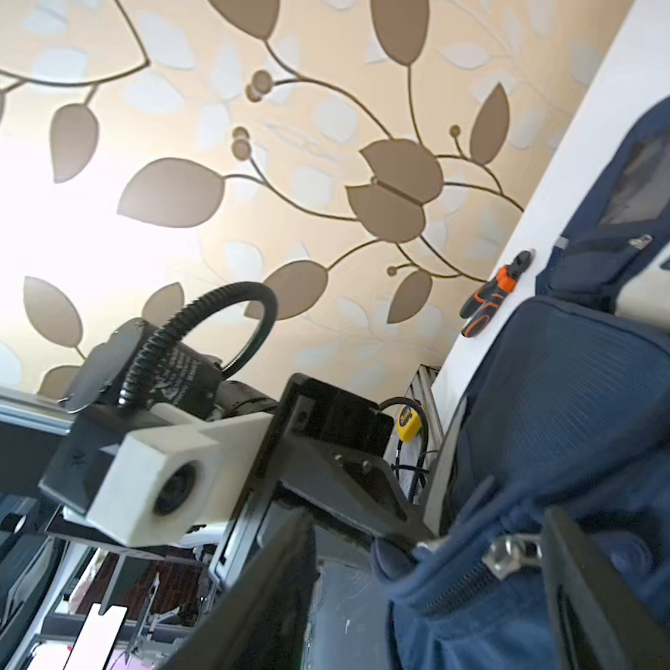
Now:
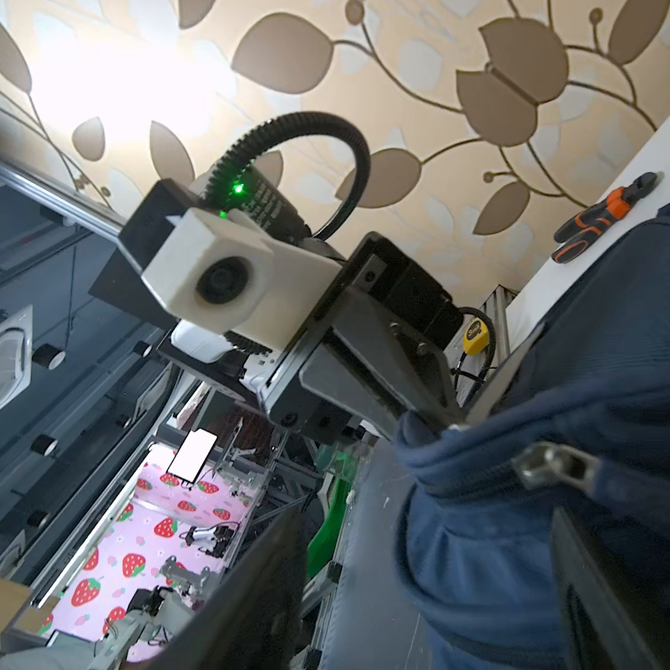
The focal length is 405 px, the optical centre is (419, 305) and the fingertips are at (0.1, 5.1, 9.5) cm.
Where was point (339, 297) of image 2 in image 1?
[277, 447]
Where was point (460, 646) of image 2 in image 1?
out of view
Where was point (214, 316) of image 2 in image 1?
[170, 525]
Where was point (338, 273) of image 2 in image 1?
[270, 422]
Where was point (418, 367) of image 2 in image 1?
[369, 488]
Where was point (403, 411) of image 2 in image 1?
[371, 541]
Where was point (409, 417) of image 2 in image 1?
[379, 545]
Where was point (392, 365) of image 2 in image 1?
[349, 500]
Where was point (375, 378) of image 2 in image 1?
[337, 518]
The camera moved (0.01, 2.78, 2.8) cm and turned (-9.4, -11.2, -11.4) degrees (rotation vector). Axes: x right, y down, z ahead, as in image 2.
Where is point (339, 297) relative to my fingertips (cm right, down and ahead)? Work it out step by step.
Match in image 1: (277, 447)
Lens distortion: small, but non-square pixels can throw off triangulation
Estimated depth ≈ 21.7 cm
Right of the camera = (x - centre x) * depth / focal length = (339 - 419) * 21.7 / 405 = -4.3 cm
Down from the camera = (y - centre y) * depth / focal length = (297 - 305) * 21.7 / 405 = -0.4 cm
Offset = (right, down, depth) - fingertips = (-4.3, -0.4, 21.7) - (0.1, 5.1, 9.5) = (-4.4, -5.5, 12.2) cm
If I closed now, would that point be between the fingertips? no
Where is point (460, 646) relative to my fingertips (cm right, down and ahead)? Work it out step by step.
Match in image 1: out of view, so can't triangulate
Estimated depth ≈ 11.8 cm
Right of the camera ≈ 1.2 cm
Down from the camera ≈ 9.3 cm
Offset = (right, down, depth) - fingertips = (1.2, 9.3, 11.8) - (0.1, 5.1, 9.5) = (1.1, 4.2, 2.3) cm
If I closed now, would that point be between the fingertips? no
